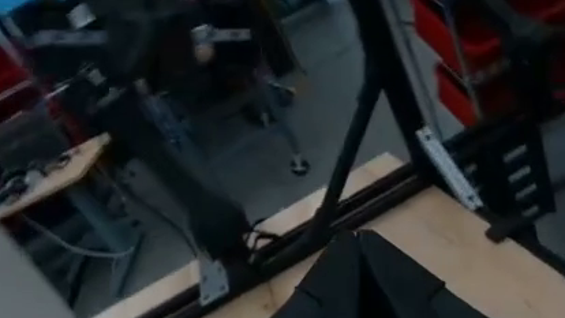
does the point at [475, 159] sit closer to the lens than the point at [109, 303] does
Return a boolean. true
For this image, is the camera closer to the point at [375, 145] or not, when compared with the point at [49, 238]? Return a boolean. true
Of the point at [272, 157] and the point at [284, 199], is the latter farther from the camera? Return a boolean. false
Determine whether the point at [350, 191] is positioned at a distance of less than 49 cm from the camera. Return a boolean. false
